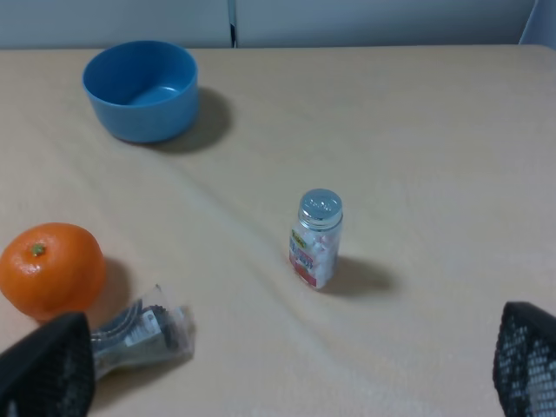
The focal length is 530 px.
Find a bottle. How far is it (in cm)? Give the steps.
Position in the image: (315, 240)
Opposite edges: (291, 234), (339, 241)
Apparent size = sqrt((339 - 291)**2 + (241 - 234)**2) = 49 px
True size ~ 3.7 cm
Depth = focal length * true size / apparent size = 530 * 3.7 / 49 = 40.0 cm
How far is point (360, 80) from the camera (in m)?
0.621
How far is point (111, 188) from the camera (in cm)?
50.5
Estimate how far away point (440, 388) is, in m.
0.387
